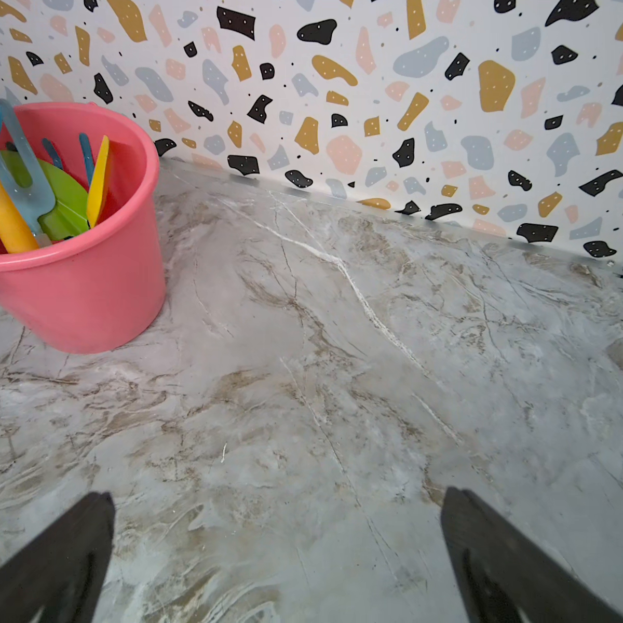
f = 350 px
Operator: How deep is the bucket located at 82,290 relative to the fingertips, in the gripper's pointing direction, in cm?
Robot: 21.9 centimeters
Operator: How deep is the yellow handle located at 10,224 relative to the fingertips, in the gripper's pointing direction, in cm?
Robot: 23.3 centimeters
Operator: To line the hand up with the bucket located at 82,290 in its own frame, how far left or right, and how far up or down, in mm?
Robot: Left by 178 millimeters, then down by 36 millimeters
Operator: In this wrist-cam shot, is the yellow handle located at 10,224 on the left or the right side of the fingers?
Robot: Left
